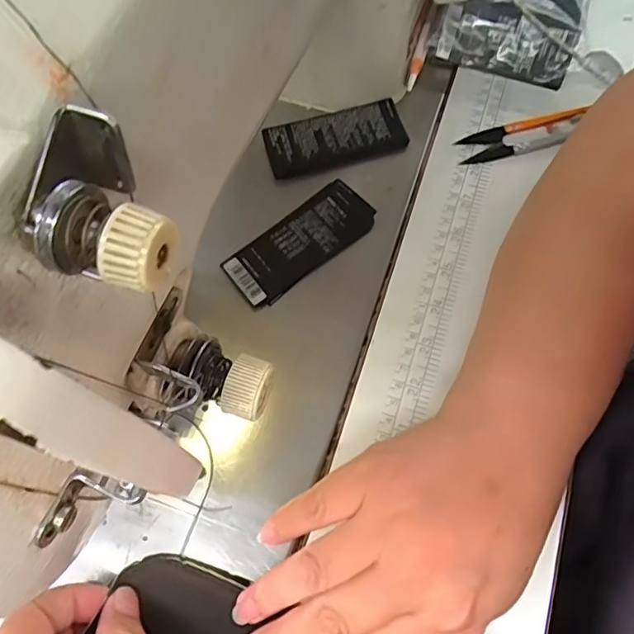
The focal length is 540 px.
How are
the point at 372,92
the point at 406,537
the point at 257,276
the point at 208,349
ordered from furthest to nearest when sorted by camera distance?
the point at 372,92
the point at 257,276
the point at 406,537
the point at 208,349

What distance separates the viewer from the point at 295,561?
0.233 meters

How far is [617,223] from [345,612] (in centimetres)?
21.2

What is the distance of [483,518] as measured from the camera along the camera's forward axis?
0.721 feet

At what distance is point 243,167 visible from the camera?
34.3 cm

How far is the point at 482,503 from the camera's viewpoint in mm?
222

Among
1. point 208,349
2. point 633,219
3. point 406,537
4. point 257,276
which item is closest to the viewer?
point 208,349

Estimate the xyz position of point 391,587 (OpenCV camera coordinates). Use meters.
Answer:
(0.029, 0.106, 0.212)

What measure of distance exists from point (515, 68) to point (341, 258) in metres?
0.180

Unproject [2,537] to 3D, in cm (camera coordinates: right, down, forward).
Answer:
(-6.7, 4.7, 11.6)

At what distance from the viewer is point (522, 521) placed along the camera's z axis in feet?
0.738

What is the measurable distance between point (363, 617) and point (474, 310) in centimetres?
17.5

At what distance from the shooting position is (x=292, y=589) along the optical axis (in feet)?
0.758

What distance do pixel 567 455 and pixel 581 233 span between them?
0.107 meters

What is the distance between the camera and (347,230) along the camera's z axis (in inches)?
13.09

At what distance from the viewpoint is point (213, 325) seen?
314 millimetres

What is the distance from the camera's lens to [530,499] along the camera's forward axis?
228 mm

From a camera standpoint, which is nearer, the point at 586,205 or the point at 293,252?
the point at 586,205

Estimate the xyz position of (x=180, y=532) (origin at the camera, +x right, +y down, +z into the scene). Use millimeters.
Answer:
(-68, 108, 271)

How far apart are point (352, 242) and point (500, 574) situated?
195 mm

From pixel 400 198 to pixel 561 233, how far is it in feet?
0.335

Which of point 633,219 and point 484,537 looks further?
point 633,219
